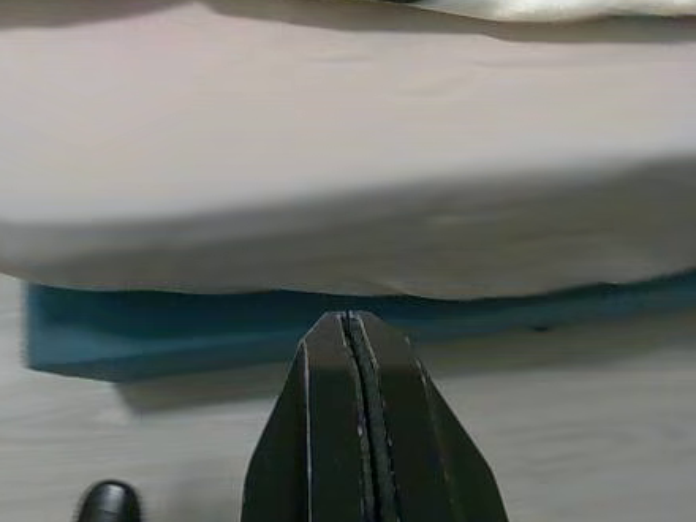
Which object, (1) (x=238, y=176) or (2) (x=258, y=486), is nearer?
(2) (x=258, y=486)

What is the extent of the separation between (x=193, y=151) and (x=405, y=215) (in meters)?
0.133

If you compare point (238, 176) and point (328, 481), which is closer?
point (328, 481)

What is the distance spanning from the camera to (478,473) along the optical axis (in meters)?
0.076

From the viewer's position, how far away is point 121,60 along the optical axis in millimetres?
368

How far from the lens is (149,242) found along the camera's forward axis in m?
0.371

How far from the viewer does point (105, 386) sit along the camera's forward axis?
2.408 feet

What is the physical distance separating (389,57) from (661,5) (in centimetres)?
15.0

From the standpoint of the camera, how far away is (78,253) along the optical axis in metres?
0.371

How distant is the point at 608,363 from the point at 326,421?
87.3 cm

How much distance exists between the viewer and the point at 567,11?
358mm

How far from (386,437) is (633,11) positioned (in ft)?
1.196

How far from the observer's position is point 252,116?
0.367m

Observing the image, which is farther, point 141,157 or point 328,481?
point 141,157

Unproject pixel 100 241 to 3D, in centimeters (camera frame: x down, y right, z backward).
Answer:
(-1.2, -14.6, -36.7)

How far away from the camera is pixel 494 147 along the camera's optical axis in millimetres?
365

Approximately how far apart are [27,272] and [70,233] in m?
0.045

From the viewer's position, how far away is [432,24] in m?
0.371

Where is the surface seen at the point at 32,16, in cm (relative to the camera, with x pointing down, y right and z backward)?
(-14.8, -19.0, -36.8)

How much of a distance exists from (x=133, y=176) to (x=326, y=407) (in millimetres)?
318

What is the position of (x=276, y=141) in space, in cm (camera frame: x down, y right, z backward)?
(-6.9, -4.1, -36.7)
